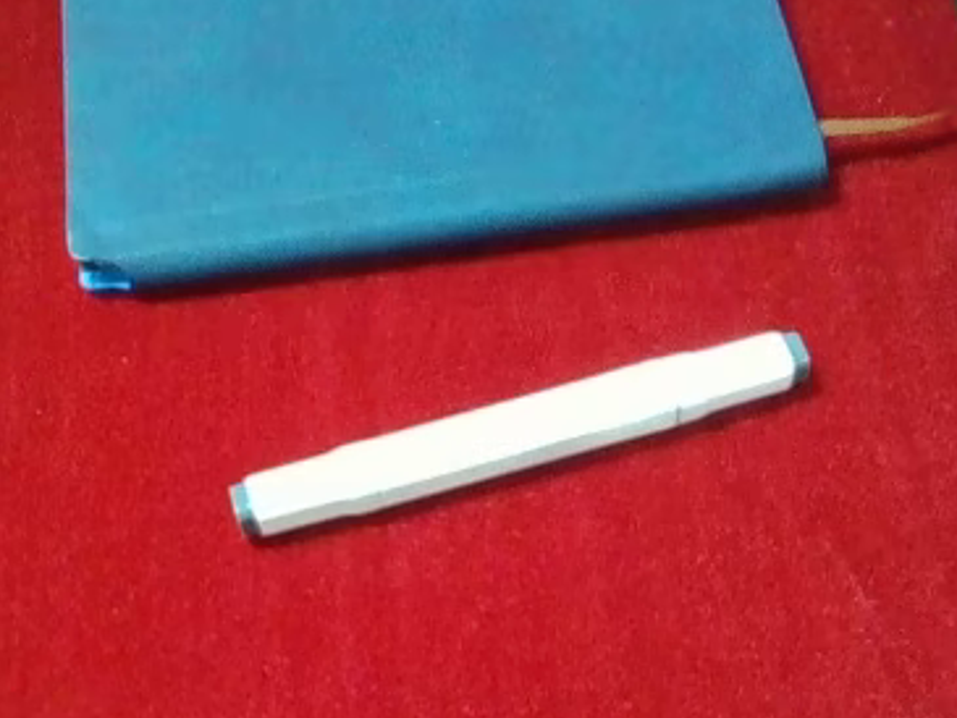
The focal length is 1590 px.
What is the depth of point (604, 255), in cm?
44.2
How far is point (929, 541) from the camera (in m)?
0.388
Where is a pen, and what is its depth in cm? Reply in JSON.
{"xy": [520, 433], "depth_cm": 40.2}
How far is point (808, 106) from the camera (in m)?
0.446
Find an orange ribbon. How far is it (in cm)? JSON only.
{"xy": [887, 124], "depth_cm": 44.6}
